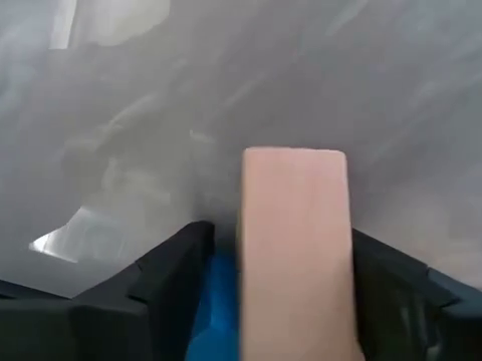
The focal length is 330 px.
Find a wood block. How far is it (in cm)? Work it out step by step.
Position in the image: (297, 286)
Opposite edges: (241, 255), (351, 253)
Apparent size = sqrt((351 - 241)**2 + (255 - 253)**2) = 110 px
True size ~ 2.7 cm
Distance = focal length * true size / apparent size = 330 * 2.7 / 110 = 8.1 cm
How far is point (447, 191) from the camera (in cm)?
10.7
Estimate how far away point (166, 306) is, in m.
0.069
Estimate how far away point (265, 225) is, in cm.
8.1
